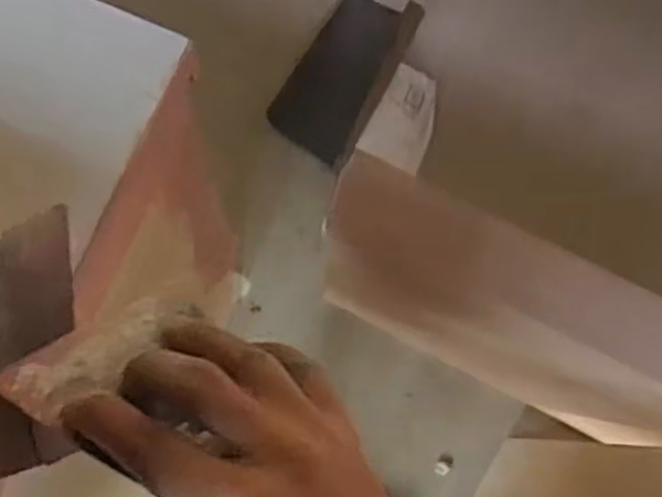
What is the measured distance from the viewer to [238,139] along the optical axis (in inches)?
62.70

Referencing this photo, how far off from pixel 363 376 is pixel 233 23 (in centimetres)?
71.5

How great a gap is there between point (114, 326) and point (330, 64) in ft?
3.402

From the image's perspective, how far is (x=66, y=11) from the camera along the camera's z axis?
54.0cm

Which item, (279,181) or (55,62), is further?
(279,181)

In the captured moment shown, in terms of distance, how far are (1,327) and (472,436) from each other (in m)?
1.025

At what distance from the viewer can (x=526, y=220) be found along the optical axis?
160.2cm

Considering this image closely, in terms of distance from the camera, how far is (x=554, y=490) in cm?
89.5

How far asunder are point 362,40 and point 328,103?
4.21 inches

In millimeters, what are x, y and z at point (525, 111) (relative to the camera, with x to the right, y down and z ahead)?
(346, -243, 1561)

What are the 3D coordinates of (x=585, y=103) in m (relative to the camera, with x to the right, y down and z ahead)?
(0.445, -0.254, 1.549)

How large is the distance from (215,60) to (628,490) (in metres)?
1.098

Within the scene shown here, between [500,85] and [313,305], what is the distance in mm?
561

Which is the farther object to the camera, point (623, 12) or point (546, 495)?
point (623, 12)

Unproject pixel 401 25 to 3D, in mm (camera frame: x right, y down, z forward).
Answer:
(102, -337, 1304)

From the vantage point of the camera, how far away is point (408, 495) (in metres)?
1.261

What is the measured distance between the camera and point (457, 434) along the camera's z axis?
125.1cm

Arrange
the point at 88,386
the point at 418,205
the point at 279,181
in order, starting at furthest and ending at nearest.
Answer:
the point at 279,181
the point at 418,205
the point at 88,386

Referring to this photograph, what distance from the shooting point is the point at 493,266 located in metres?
0.634

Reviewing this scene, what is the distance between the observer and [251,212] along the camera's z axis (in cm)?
140.1

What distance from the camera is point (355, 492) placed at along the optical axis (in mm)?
315

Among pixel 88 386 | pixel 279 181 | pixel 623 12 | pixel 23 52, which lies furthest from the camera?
pixel 623 12

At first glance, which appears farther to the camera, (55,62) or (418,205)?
(418,205)
